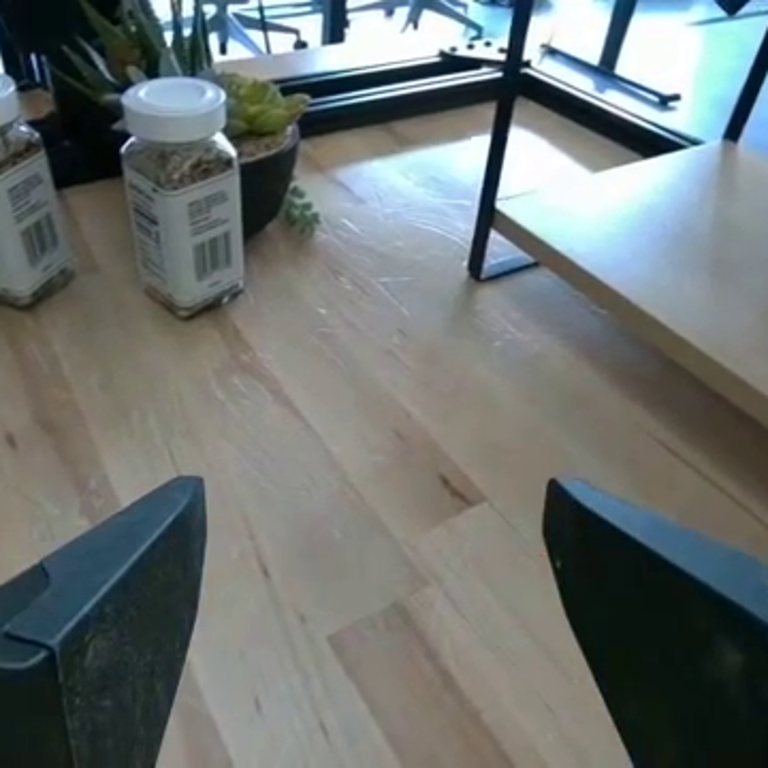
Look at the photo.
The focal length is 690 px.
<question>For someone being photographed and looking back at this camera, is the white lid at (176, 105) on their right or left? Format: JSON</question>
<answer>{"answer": "right"}</answer>
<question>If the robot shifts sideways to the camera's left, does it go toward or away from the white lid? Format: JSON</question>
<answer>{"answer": "toward"}</answer>
